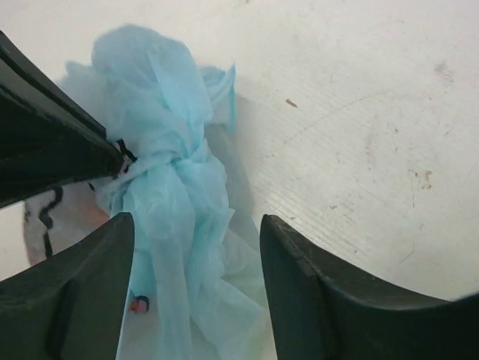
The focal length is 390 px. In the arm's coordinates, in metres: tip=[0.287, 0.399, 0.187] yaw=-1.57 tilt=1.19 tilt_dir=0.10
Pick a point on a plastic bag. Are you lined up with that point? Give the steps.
Plastic bag: pixel (160, 100)
Going straight down, the gripper lands at: (249, 262)
Gap right in the picture: about -0.025 m
Gap up in the picture: about 0.067 m
Picture right, in the arm's axes = (cos(yaw), sin(yaw)) = (cos(-1.57), sin(-1.57)) = (0.001, -1.000)
Picture up, in the arm's axes = (-sin(yaw), cos(yaw)) = (1.000, 0.001)
Move = gap right * picture right + gap up * picture up = -0.025 * (0.001, -1.000) + 0.067 * (1.000, 0.001) = (0.067, 0.025) m
Target = tip + move = (0.287, 0.399) + (0.067, 0.025) = (0.354, 0.424) m
Length of the move = sqrt(0.067^2 + 0.025^2) = 0.072 m
Lined up (within 0.02 m)? 0.072 >= 0.02, so no
